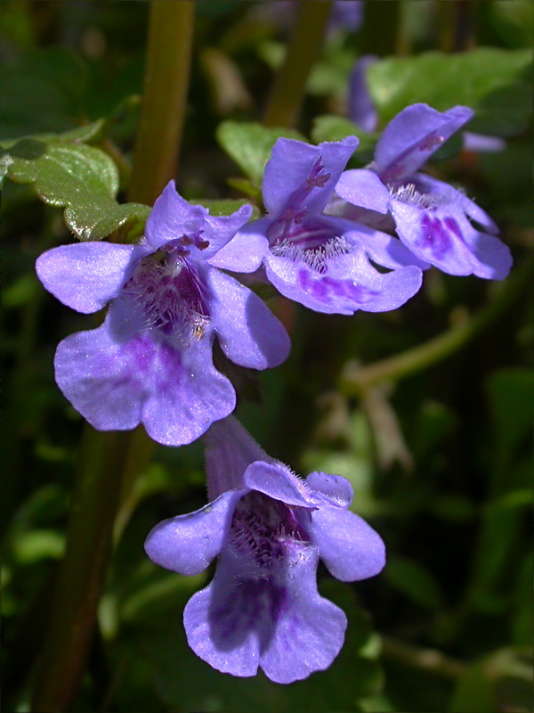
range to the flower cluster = 6.9 cm
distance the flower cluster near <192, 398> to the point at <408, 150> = 2.2 cm
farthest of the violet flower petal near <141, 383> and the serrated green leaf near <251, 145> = the serrated green leaf
